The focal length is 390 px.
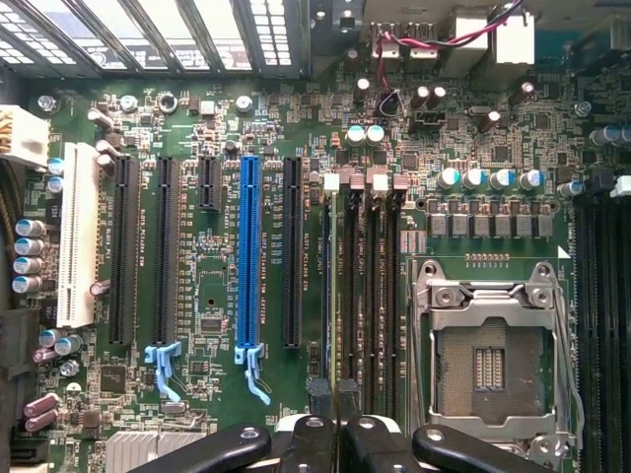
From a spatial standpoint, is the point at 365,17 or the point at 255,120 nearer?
the point at 365,17

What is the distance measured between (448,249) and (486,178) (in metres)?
0.04

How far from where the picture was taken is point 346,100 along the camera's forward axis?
0.644 feet

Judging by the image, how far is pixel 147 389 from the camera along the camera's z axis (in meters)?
0.19

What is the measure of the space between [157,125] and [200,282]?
0.270 ft

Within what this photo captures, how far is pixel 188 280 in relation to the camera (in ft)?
0.63

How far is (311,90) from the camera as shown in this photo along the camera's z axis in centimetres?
19.7

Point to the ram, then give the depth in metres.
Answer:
[333, 286], 0.182 metres

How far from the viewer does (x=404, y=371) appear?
0.19 m

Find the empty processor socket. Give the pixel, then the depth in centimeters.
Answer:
[489,366], 18.6 centimeters

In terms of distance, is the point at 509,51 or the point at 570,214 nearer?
the point at 509,51

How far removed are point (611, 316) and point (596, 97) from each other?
0.11 meters

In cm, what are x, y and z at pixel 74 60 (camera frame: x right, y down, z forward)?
(-11.3, -8.5, 18.1)

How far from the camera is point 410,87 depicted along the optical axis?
0.19 metres

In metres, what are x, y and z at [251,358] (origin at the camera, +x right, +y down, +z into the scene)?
(-0.029, 0.054, 0.178)

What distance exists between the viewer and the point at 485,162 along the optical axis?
194mm

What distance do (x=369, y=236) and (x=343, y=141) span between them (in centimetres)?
4.9

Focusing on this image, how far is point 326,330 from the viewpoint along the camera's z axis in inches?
7.41
